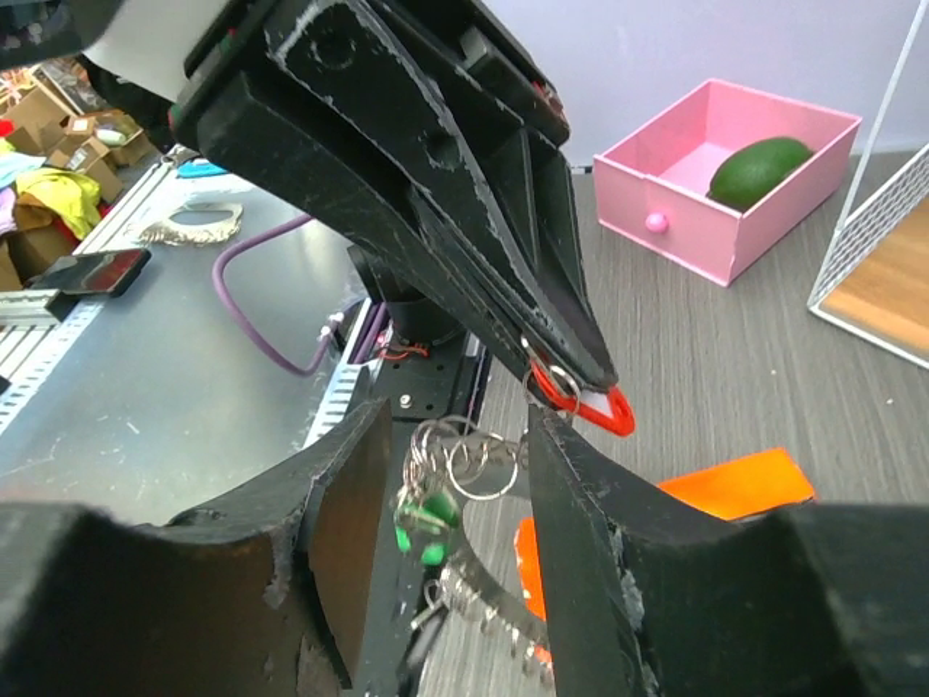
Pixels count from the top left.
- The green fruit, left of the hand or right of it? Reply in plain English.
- To grasp the green fruit, the jaws have to slide right.
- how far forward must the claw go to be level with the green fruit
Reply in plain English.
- Only counting the approach direction, the green fruit is forward of the fingertip plane by 335 mm.
